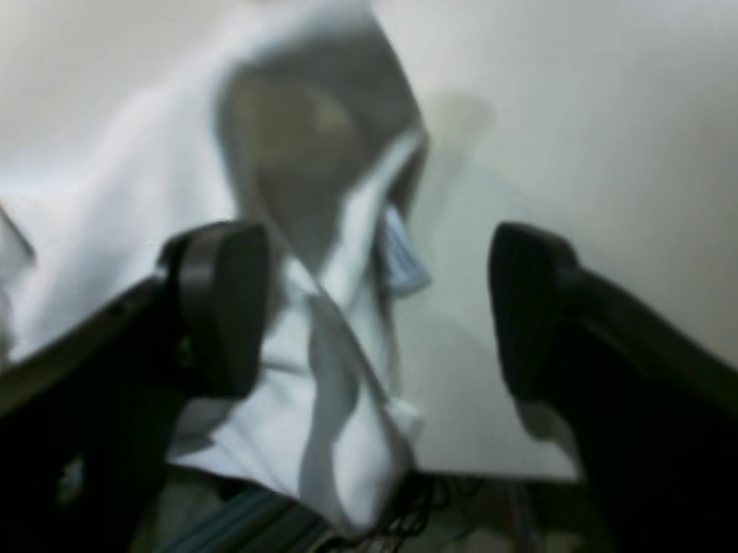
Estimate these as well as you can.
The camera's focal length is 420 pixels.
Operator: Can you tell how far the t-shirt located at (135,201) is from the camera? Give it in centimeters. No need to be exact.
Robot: 14 cm
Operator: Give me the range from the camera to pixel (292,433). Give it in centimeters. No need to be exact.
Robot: 17 cm
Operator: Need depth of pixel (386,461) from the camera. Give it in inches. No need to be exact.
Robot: 6 in
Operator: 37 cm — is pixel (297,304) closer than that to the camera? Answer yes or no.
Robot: yes
